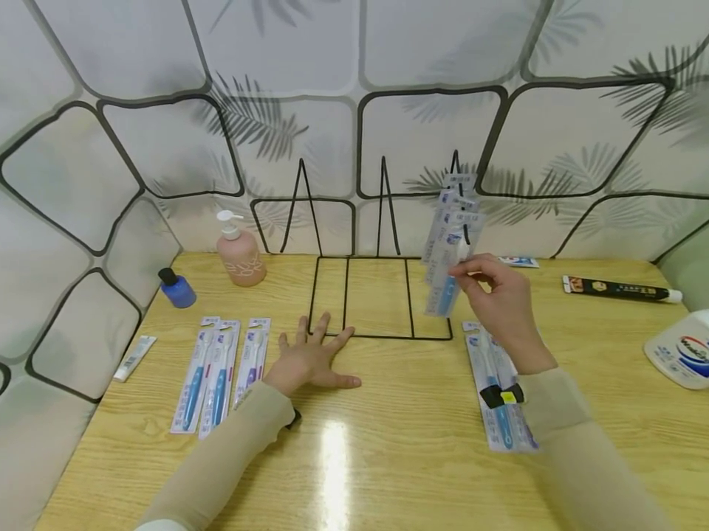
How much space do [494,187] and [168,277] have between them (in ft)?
1.913

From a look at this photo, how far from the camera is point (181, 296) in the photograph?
0.646m

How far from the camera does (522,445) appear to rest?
20.61 inches

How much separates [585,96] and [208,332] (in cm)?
68.1

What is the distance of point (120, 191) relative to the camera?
1.818ft

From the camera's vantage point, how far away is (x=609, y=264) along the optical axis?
0.734 metres

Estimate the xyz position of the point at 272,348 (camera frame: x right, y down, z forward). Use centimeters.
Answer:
(-14.4, 16.1, 60.8)

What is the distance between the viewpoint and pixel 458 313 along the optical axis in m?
0.665

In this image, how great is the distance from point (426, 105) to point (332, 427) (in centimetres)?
52.3

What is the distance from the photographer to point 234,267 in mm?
656

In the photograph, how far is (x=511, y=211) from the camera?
63.9 centimetres

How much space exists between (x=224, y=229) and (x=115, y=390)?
0.349m

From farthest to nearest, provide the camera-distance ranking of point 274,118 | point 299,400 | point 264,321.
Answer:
point 264,321
point 299,400
point 274,118

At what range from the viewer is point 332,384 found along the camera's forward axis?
1.796ft

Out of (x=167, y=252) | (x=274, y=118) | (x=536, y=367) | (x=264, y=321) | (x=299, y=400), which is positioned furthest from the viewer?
(x=167, y=252)

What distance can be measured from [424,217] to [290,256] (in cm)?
28.9

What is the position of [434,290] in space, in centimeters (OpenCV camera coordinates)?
(11.5, 4.0, 53.6)

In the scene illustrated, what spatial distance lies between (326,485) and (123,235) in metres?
0.542

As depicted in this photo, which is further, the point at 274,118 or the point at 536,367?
the point at 274,118

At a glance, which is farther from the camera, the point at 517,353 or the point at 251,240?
the point at 251,240

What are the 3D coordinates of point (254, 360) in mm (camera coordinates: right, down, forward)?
(-172, 181, 593)

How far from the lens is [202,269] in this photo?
0.725 meters

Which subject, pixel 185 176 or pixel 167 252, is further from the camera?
pixel 167 252
